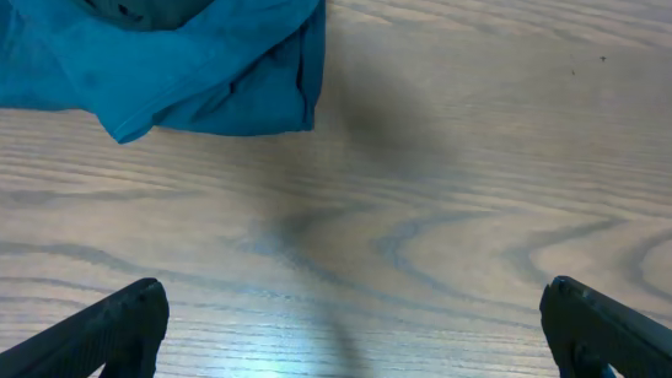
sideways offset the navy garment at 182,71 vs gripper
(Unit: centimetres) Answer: 11.8 cm left
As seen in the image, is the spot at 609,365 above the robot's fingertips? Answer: no
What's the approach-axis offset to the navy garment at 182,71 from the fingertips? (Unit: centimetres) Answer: 19.7 cm
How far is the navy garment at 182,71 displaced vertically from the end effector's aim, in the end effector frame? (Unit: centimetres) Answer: 0.6 cm up
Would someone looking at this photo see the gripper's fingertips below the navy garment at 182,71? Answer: yes
